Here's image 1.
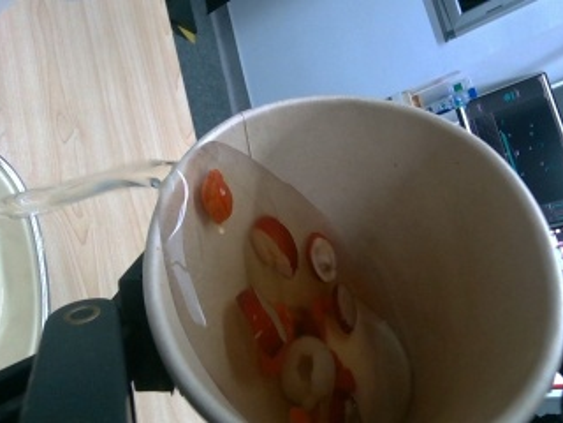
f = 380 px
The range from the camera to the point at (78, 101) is 0.398 m.
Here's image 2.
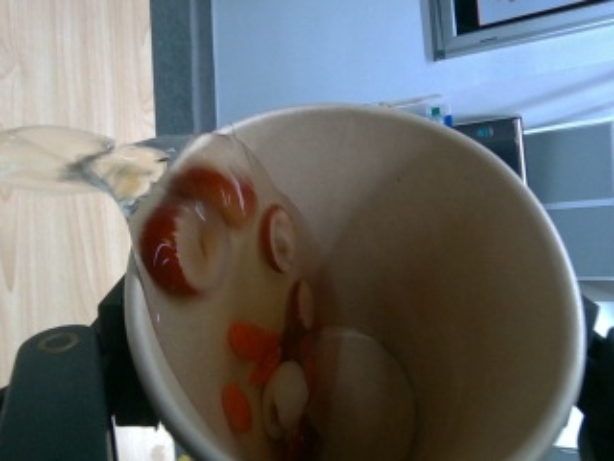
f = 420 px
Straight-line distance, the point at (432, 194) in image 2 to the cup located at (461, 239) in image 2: 0.012 m.
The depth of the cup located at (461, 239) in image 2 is 0.096 m.
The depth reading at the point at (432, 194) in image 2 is 0.100 m.
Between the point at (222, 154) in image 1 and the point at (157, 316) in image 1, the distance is 0.042 m.
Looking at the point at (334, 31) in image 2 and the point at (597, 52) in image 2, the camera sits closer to the point at (597, 52) in image 2.
